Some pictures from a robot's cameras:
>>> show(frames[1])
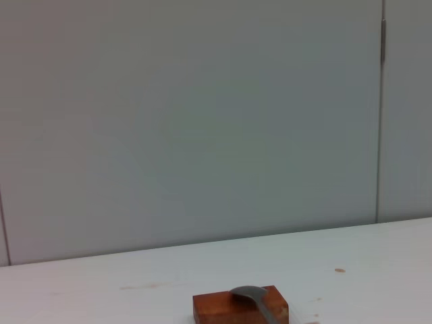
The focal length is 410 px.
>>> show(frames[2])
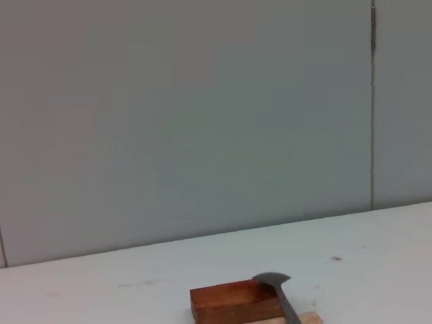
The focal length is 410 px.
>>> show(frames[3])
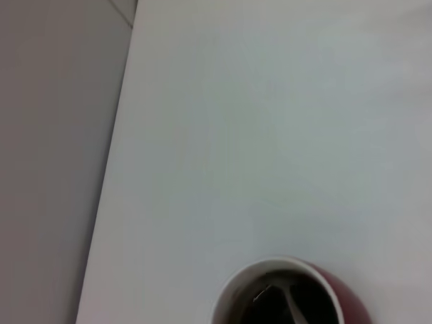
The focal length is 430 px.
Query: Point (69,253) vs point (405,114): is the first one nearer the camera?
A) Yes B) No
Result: B
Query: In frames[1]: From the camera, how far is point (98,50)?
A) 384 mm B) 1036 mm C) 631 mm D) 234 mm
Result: A
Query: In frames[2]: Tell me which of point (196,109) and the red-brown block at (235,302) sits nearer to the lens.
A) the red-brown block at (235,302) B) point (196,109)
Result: A
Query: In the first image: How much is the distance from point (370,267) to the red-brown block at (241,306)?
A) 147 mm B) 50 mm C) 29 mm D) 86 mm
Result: A
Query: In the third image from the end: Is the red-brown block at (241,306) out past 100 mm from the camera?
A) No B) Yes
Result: B
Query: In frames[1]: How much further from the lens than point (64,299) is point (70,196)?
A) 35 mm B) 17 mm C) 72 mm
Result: C
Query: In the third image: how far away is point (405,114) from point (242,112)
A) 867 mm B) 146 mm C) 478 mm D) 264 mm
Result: B
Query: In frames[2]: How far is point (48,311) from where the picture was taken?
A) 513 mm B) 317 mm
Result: B
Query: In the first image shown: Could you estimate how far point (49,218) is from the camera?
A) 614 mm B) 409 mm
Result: B
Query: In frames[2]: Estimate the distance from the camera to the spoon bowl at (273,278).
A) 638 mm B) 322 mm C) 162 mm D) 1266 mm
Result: B
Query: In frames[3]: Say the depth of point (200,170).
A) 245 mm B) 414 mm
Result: B
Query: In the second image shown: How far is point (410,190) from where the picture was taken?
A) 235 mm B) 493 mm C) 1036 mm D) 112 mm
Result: B
